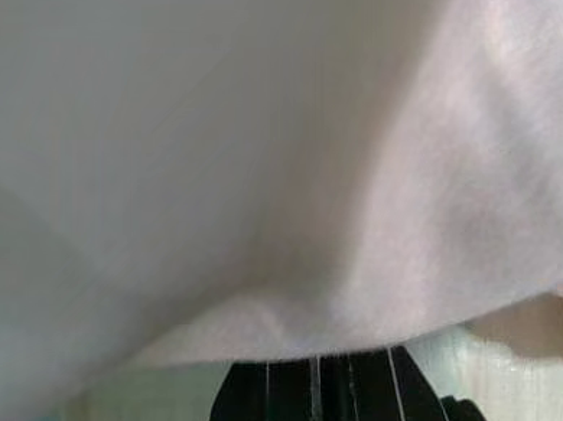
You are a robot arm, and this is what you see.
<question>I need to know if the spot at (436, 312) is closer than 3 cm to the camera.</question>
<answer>No</answer>
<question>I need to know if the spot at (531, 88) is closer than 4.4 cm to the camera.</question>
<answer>No</answer>
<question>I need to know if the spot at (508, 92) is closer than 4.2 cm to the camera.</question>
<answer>No</answer>
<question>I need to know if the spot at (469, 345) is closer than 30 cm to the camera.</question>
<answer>No</answer>
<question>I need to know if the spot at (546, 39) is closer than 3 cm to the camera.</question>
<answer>No</answer>
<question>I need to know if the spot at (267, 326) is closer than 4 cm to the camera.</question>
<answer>No</answer>
